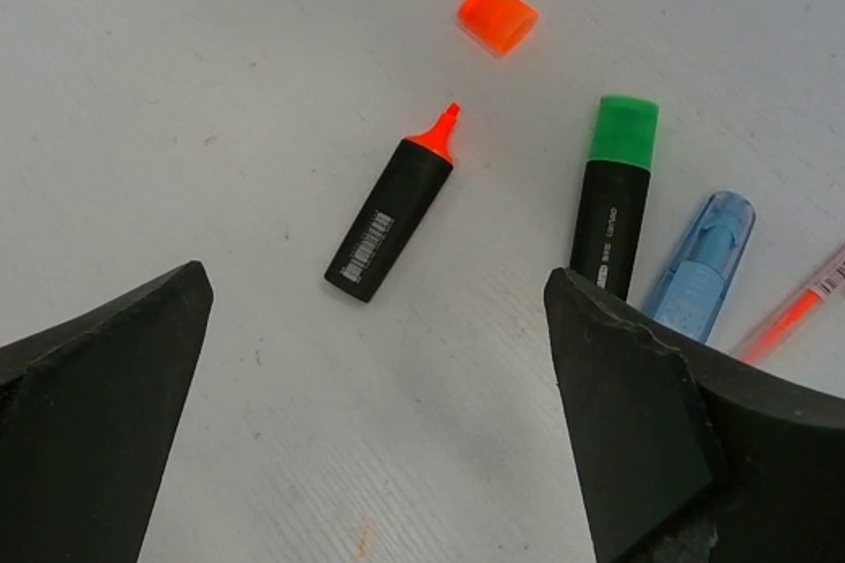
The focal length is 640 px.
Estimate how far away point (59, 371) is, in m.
0.086
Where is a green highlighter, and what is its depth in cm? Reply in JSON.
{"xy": [615, 186], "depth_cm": 26.9}
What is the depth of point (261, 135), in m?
0.316
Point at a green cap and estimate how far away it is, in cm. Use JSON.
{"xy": [625, 122], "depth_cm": 27.7}
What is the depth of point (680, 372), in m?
0.086
